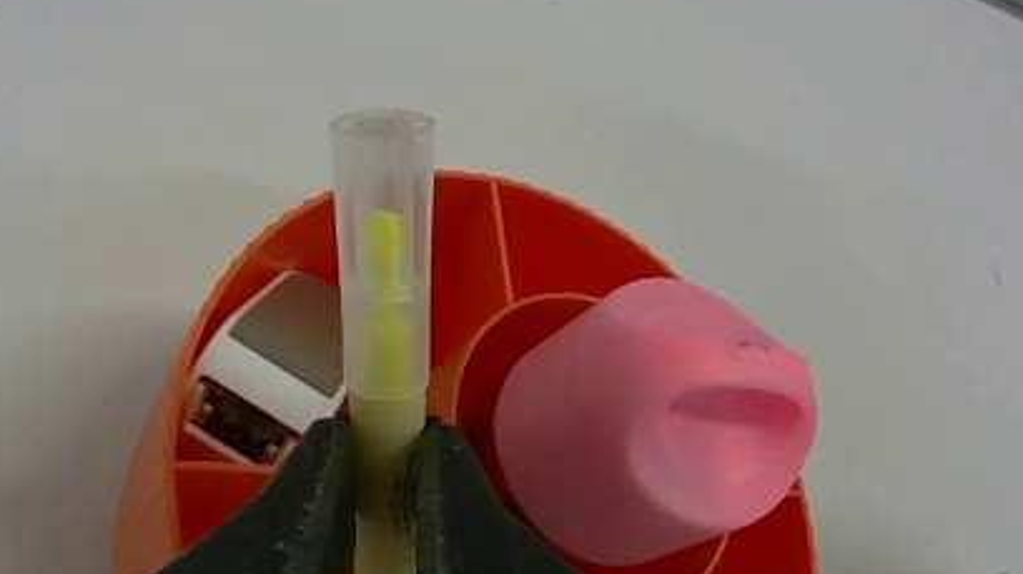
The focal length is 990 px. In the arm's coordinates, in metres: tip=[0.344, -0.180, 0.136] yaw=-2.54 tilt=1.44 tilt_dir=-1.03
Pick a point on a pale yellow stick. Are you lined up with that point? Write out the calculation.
Pale yellow stick: at (382, 261)
Going straight down, the gripper lands at: (389, 449)
Error right in the image ≈ -0.012 m
Error up in the image ≈ 0.018 m
Image right, in the arm's axes = (cos(yaw), sin(yaw)) = (cos(-2.54), sin(-2.54)) = (-0.824, -0.566)
Image up, in the arm's axes = (-sin(yaw), cos(yaw)) = (0.566, -0.824)
Move = error right · image right + error up · image up = -0.012 · (-0.824, -0.566) + 0.018 · (0.566, -0.824) = (0.020, -0.008) m
New position = tip + move = (0.344, -0.180) + (0.020, -0.008) = (0.364, -0.188) m
Distance to move = √(0.020² + (-0.008)²) = 0.022 m
Lined up (within 0.02 m)? 0.022 ≥ 0.02, so no
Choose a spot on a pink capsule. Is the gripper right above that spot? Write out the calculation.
Pink capsule: at (650, 419)
Going straight down, the gripper lands at: (389, 449)
Error right in the image ≈ 0.034 m
Error up in the image ≈ 0.004 m
Image right, in the arm's axes = (cos(yaw), sin(yaw)) = (cos(-2.54), sin(-2.54)) = (-0.824, -0.566)
Image up, in the arm's axes = (-sin(yaw), cos(yaw)) = (0.566, -0.824)
Move = error right · image right + error up · image up = 0.034 · (-0.824, -0.566) + 0.004 · (0.566, -0.824) = (-0.026, -0.023) m
New position = tip + move = (0.344, -0.180) + (-0.026, -0.023) = (0.318, -0.203) m
Distance to move = √((-0.026)² + (-0.023)²) = 0.035 m
Lined up (within 0.02 m)? 0.035 ≥ 0.02, so no
